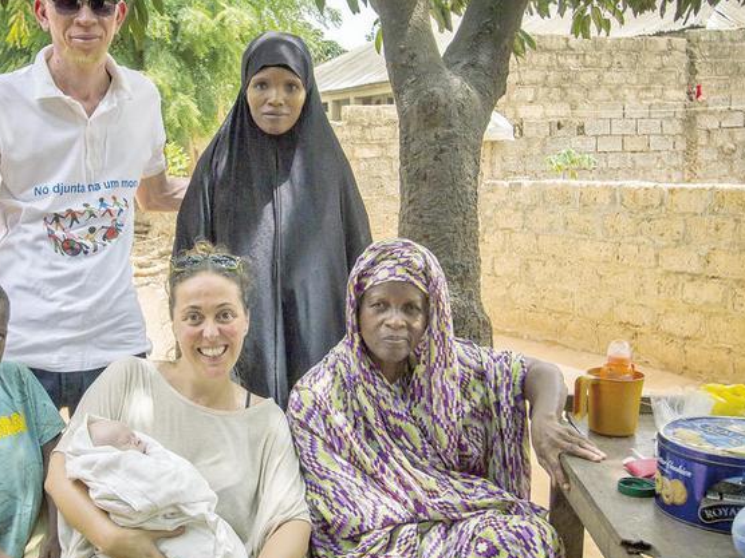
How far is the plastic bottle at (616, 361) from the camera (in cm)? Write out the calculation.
Edges: (618, 340), (618, 378)
Actual span ≈ 10.3 cm
Apparent span = 378 - 340 = 38 px
Focal length ≈ 1030 px
Distance from the camera = focal length · actual span / apparent span = 1030 · 10.3 / 38 = 279.2 cm
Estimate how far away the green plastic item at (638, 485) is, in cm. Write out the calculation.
Edges: (617, 484), (655, 490)
Actual span ≈ 8.9 cm
Apparent span = √((655 - 617)² + (490 - 484)²) = 38 px
Distance from the camera = focal length · actual span / apparent span = 1030 · 8.9 / 38 = 241.2 cm
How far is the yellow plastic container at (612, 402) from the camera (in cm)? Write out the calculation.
Edges: (572, 401), (641, 401)
Actual span ≈ 18.7 cm
Apparent span = 641 - 572 = 69 px
Distance from the camera = focal length · actual span / apparent span = 1030 · 18.7 / 69 = 279.1 cm
